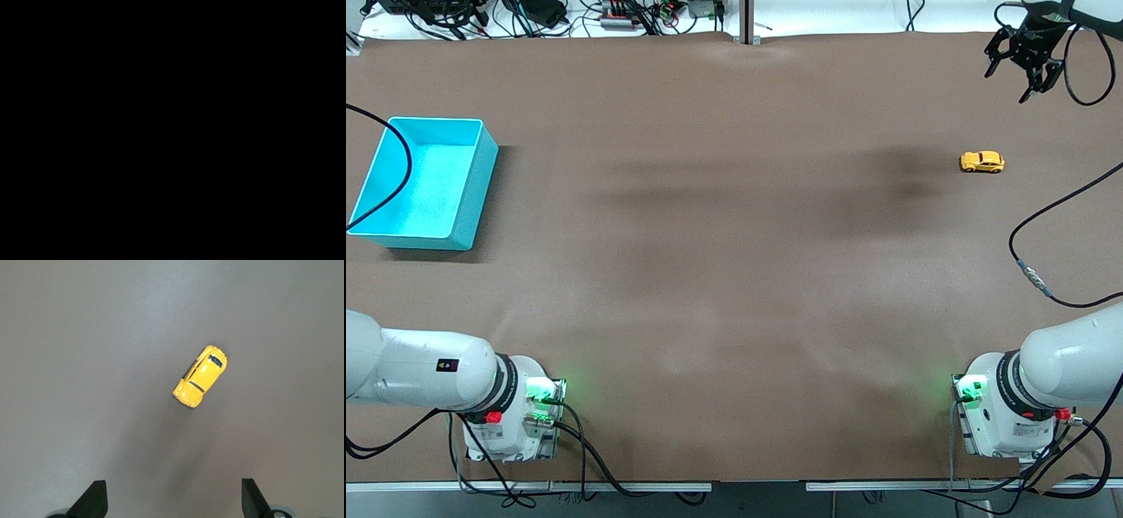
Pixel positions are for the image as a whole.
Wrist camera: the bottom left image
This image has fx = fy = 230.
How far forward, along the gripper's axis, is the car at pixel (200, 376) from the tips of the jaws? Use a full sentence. The car at pixel (200, 376) lies ahead of the gripper tips, along the gripper axis, by 21.0 centimeters.
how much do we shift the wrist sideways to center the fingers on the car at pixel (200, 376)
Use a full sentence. Taken left-right from the claw, the car at pixel (200, 376) is located 2.9 centimeters to the right.
